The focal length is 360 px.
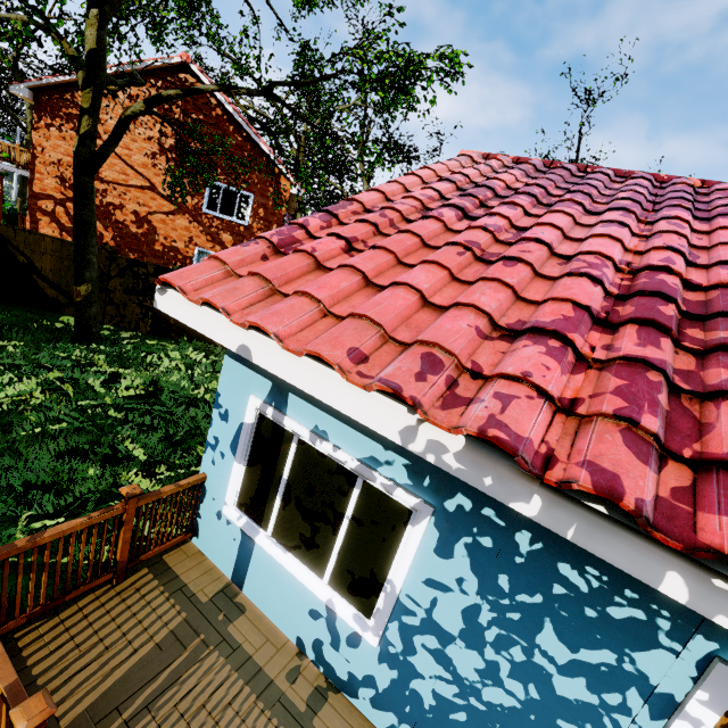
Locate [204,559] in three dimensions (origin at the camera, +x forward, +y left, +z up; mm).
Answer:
(4117, 1808, -2207)

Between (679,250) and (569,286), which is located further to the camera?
(679,250)

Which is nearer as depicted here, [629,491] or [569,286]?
[629,491]

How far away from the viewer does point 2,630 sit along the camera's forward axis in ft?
9.29

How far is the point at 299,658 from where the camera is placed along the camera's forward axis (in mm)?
3436

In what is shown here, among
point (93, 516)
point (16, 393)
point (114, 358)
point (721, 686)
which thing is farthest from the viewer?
point (114, 358)

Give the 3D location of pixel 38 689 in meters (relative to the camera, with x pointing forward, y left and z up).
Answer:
(2.69, 2.40, -2.40)

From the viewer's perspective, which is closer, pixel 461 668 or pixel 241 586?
pixel 461 668

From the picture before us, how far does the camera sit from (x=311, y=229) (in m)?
3.89

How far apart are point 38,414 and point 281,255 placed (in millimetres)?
6191

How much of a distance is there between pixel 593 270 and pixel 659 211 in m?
2.36

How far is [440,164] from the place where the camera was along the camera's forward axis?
5.88m

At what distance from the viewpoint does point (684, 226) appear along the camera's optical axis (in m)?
3.78

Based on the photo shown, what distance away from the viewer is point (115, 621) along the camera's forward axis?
3.26 meters

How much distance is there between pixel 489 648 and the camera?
255 centimetres

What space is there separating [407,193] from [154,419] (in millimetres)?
6942

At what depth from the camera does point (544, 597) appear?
7.69ft

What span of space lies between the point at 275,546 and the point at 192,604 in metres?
1.02

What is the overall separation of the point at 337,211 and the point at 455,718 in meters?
4.77

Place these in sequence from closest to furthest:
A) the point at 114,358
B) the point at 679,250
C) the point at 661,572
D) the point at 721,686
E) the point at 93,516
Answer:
the point at 661,572, the point at 721,686, the point at 93,516, the point at 679,250, the point at 114,358

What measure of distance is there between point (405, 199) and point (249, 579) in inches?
184

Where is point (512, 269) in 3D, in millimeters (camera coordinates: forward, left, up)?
(3074, -1254, 802)

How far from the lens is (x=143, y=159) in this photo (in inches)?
607
